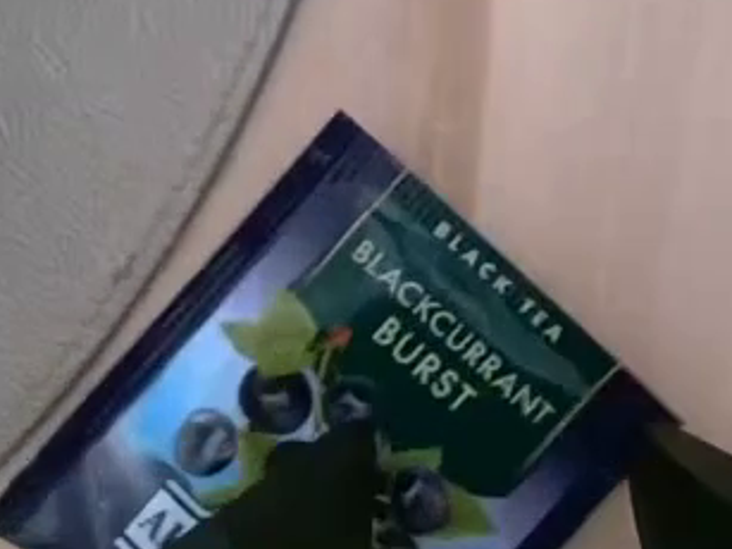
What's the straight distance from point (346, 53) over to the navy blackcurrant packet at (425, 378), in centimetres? ~5.0 centimetres
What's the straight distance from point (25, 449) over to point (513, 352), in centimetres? ~7.4 centimetres
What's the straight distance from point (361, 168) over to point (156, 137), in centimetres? ~3.1 centimetres
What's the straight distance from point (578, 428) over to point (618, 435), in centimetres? ~0.6 centimetres
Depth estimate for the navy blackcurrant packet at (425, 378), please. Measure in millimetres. ~109 millimetres
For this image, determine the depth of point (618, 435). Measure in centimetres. ~10.7 centimetres
